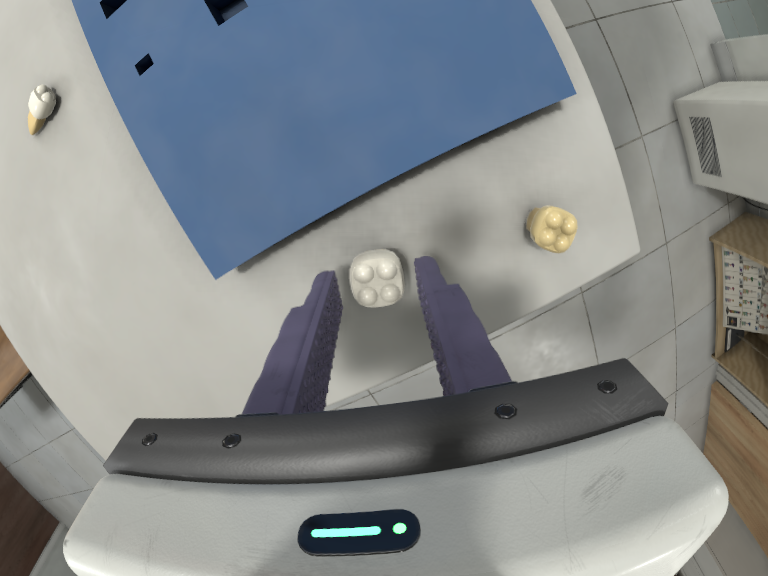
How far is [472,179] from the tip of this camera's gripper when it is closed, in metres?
0.093

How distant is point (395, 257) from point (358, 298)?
0.031 metres

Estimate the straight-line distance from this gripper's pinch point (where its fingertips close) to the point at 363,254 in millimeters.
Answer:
19

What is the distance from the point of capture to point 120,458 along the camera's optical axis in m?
0.066

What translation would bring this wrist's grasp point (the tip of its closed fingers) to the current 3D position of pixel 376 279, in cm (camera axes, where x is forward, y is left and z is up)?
(0.0, 0.1, 0.2)

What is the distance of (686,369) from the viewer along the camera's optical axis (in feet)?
4.213

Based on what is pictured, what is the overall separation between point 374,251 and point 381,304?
0.031m

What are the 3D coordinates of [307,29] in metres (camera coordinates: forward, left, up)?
(0.163, 0.041, 0.139)

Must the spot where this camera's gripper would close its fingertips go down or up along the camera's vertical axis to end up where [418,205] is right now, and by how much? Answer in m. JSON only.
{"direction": "up", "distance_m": 0.051}

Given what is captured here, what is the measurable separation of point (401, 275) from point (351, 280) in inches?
1.11

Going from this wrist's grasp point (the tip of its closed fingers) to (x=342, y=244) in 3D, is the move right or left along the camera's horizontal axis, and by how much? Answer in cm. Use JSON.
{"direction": "left", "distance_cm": 2.4}

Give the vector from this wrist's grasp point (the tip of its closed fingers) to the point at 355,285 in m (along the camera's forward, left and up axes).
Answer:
(0.001, 0.013, -0.001)

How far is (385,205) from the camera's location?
234mm

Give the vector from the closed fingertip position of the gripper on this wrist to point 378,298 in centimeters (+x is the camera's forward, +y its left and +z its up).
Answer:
(0.4, 0.0, -0.9)

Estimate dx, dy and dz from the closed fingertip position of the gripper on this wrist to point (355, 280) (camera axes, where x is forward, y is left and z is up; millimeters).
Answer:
(-1, 12, 2)

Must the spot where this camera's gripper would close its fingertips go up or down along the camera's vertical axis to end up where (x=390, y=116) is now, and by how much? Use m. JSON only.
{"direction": "up", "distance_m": 0.089}

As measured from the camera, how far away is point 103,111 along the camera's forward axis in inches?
7.76

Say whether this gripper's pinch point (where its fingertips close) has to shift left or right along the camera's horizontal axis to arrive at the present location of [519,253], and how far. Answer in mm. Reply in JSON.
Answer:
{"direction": "right", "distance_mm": 99}

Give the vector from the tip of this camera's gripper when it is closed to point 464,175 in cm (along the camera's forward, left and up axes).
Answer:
(1.9, -5.5, 7.0)

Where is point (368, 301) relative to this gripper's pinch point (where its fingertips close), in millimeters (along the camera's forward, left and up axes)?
(0, 5, -10)
